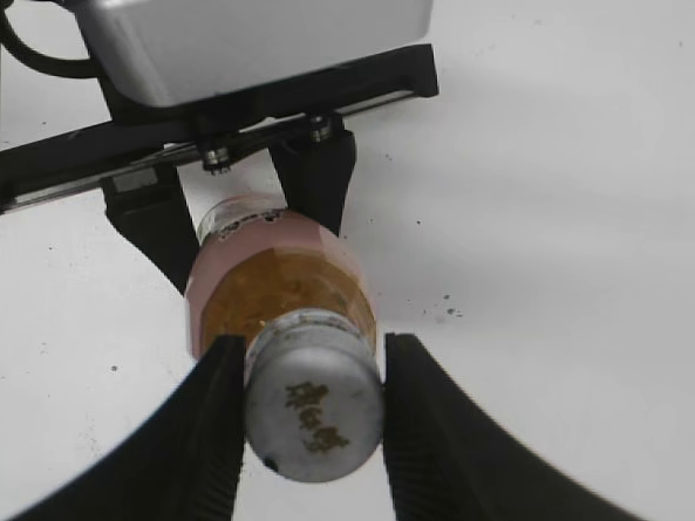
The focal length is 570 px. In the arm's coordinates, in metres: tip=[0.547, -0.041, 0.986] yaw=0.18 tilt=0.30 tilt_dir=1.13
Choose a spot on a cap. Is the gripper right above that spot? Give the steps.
Cap: at (313, 410)
Where the gripper would land: (317, 379)
Error right in the picture ≈ -0.003 m
Error up in the picture ≈ -0.002 m
Picture right, in the arm's axes = (cos(yaw), sin(yaw)) = (cos(0.18), sin(0.18)) = (0.984, 0.179)
Picture up, in the arm's axes = (-sin(yaw), cos(yaw)) = (-0.179, 0.984)
Move = error right × picture right + error up × picture up = -0.003 × (0.984, 0.179) + (-0.002) × (-0.179, 0.984) = (-0.003, -0.003) m
Goal = tip + move = (0.547, -0.041) + (-0.003, -0.003) = (0.544, -0.044) m
Distance to move = √((-0.003)² + (-0.003)²) = 0.004 m
Lined up (within 0.02 m)? 0.004 < 0.02, so yes
